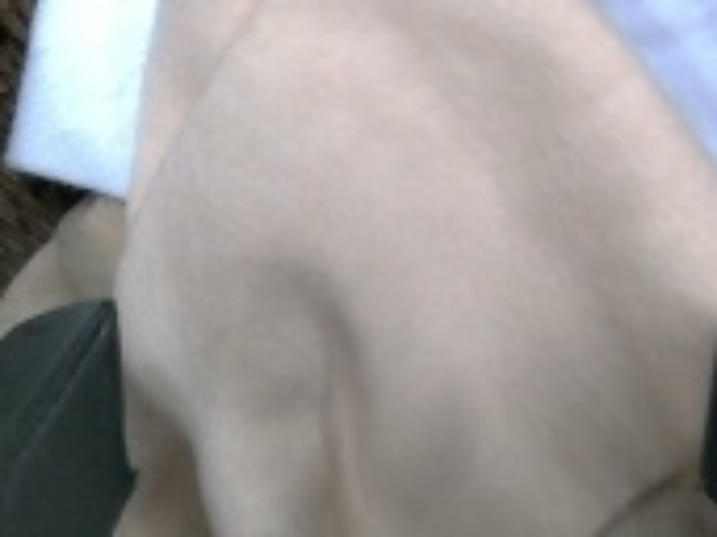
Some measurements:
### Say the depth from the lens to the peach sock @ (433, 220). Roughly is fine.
0.12 m.

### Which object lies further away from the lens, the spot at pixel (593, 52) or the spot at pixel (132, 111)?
The spot at pixel (132, 111).

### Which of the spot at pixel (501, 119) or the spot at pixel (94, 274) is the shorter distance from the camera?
The spot at pixel (501, 119).

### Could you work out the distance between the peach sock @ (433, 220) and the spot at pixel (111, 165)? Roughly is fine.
0.05 m.

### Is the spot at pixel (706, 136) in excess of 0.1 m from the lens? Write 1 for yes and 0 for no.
1

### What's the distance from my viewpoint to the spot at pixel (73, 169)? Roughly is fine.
0.14 m.

